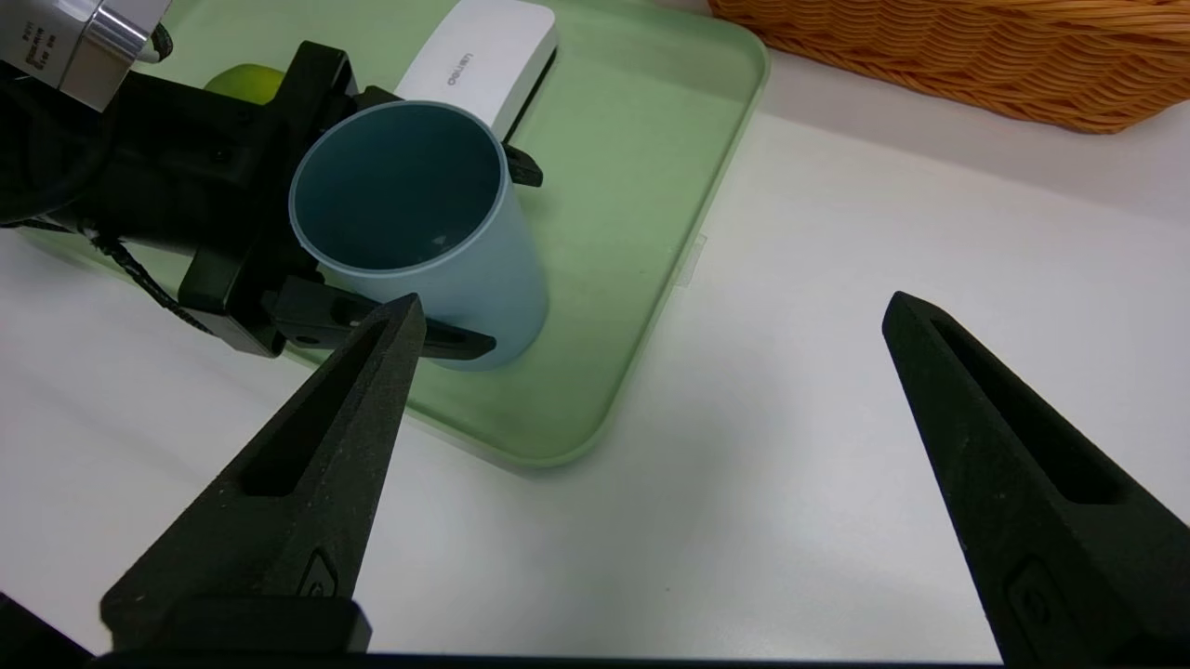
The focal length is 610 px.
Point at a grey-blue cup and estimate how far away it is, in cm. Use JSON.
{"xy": [406, 219], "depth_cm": 26.2}
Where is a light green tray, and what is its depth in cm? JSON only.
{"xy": [638, 114], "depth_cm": 33.3}
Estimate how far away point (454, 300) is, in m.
0.210
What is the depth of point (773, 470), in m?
0.256
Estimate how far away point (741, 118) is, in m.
0.326
